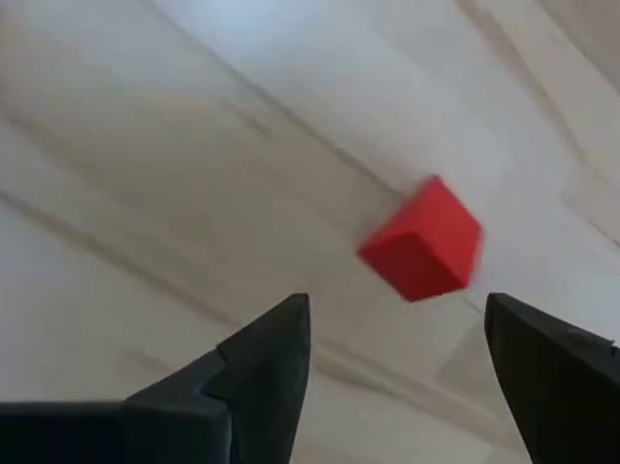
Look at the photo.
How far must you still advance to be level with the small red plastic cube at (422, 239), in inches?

1.4 in

